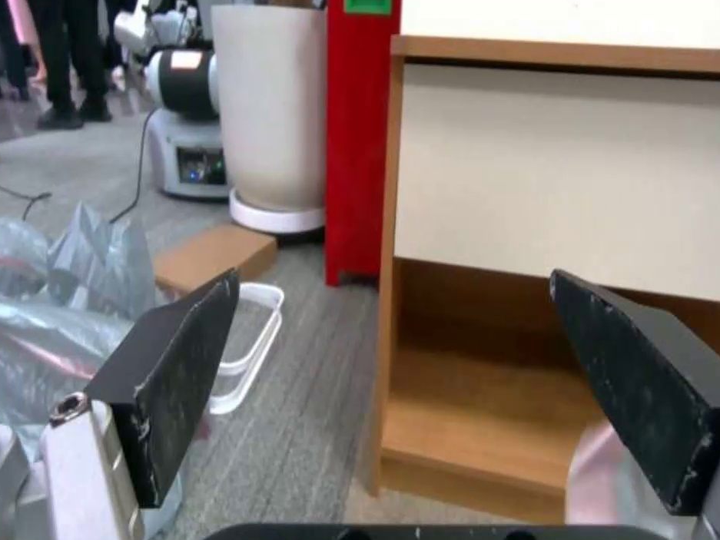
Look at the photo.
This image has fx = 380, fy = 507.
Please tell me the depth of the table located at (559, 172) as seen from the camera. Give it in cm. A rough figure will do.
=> around 34 centimetres
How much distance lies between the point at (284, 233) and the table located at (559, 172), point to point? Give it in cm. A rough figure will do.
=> around 86 centimetres
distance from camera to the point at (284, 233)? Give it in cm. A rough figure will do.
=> around 110 centimetres
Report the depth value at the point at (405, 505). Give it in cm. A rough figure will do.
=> around 51 centimetres
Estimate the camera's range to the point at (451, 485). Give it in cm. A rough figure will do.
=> around 50 centimetres
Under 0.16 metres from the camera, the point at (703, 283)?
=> nope
